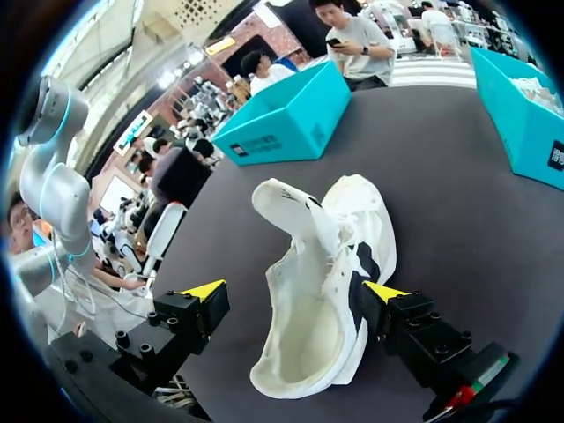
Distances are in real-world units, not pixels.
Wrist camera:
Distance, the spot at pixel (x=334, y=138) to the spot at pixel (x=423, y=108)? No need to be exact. 24 cm.
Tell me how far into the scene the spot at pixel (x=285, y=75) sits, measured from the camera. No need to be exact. 135 cm.
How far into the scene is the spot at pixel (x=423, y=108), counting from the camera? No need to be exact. 30 cm.
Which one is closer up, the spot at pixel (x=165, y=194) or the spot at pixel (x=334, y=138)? The spot at pixel (x=334, y=138).
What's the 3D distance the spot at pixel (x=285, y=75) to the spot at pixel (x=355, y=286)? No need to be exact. 183 cm.
